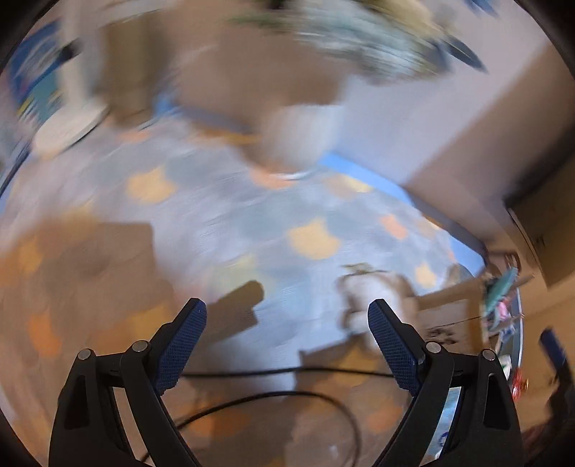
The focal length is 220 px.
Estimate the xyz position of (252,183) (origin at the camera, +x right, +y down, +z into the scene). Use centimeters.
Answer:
(-3.6, -6.2, 23.6)

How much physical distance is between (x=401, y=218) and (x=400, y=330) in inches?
11.13

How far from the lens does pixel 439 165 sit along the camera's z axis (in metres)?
0.29

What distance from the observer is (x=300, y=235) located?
0.759 feet

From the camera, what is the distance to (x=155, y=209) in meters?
0.19

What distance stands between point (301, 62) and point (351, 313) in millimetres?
242

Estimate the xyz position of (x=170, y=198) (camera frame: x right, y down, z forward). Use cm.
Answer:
(-11.6, -4.2, 20.0)

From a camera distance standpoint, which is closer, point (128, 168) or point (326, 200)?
point (128, 168)

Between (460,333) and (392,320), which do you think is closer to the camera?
(392,320)

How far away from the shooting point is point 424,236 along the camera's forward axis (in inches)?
12.52

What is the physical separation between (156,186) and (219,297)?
5.23 inches

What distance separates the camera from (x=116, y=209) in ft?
0.57

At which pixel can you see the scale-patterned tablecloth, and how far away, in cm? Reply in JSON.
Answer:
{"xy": [273, 216], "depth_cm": 22.9}

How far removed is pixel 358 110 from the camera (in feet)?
0.82

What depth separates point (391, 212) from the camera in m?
0.31

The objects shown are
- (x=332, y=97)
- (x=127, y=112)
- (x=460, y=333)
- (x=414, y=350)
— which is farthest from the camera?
(x=127, y=112)

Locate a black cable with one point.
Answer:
(287, 393)

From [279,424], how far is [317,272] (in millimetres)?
157

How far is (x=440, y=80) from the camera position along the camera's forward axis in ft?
0.56
